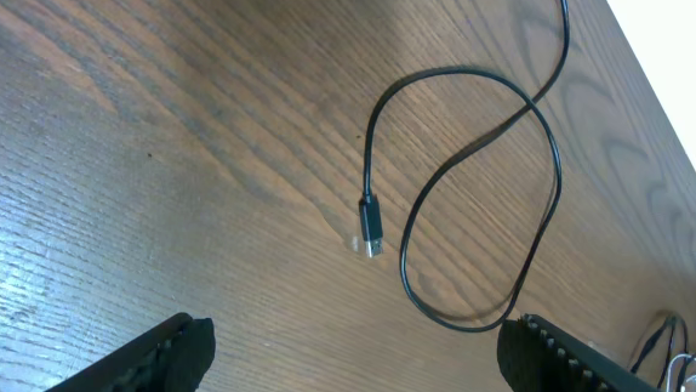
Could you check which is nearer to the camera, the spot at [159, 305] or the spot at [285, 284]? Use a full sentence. Looking at the spot at [159, 305] and the spot at [285, 284], what sits nearer the lens is the spot at [159, 305].
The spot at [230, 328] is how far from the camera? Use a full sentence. The spot at [230, 328] lies at roughly 0.252 m from the camera.
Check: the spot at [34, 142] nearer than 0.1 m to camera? no
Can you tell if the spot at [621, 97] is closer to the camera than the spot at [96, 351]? no
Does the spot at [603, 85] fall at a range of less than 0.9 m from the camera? yes
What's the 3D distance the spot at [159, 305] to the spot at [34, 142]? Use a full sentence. The estimated distance from the spot at [34, 142] to the spot at [159, 305] is 0.105 m.
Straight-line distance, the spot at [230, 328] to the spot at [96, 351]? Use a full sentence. As the crow flies, the spot at [230, 328] to the spot at [96, 351] is 0.072 m.
